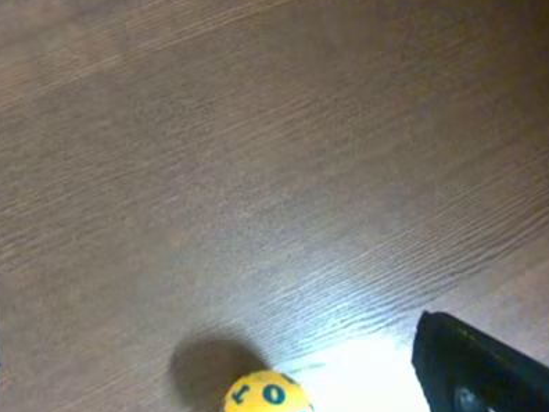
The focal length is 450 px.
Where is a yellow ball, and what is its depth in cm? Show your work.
Location: (265, 396)
Endpoints: (228, 393), (305, 393)
Apparent size = 305 − 228 = 77 px
Real size ≈ 5.0 cm
Distance from the camera = focal length × real size / apparent size = 450 × 5.0 / 77 = 29.2 cm
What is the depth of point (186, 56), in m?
0.341
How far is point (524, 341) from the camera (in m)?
0.397
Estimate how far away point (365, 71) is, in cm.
37.6
